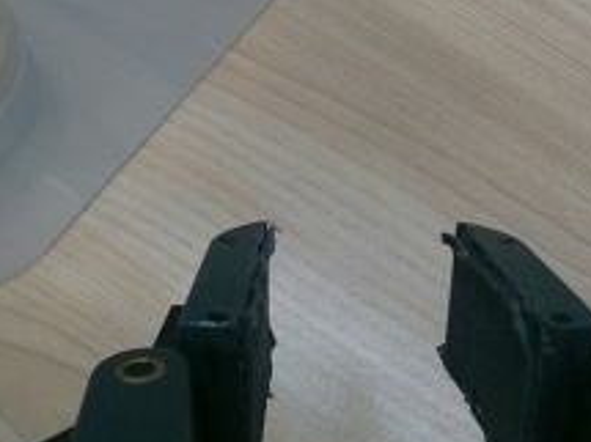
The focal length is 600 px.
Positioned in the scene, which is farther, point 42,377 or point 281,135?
point 281,135

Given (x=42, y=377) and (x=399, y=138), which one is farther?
(x=399, y=138)

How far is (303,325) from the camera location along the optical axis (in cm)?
16.8

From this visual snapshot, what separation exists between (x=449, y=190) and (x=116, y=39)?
121mm

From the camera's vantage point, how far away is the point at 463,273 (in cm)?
9.9

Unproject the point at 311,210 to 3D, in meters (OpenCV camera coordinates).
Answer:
(0.005, -0.003, 0.181)

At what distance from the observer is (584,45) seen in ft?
0.69

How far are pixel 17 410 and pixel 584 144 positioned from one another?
187 mm

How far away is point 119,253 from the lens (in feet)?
0.57

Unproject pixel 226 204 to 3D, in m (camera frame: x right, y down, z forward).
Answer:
(-0.021, -0.005, 0.181)

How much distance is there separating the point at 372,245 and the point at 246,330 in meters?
0.10

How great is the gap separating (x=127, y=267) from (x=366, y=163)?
0.259ft

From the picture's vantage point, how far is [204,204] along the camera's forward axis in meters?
0.18

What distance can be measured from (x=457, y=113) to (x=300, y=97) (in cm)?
5.2

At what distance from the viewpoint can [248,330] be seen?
0.255 feet

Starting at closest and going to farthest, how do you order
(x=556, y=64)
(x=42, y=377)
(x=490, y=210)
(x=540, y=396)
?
1. (x=540, y=396)
2. (x=42, y=377)
3. (x=490, y=210)
4. (x=556, y=64)

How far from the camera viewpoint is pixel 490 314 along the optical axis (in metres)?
0.09

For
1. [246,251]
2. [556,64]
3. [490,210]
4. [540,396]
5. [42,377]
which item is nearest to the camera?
[540,396]

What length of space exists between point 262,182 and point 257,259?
3.67 inches

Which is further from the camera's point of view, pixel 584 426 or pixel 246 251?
pixel 246 251

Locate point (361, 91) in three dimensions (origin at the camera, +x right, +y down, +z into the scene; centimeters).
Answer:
(2.2, -4.3, 19.9)

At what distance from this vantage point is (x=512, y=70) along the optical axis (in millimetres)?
204

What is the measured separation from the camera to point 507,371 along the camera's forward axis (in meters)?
0.08
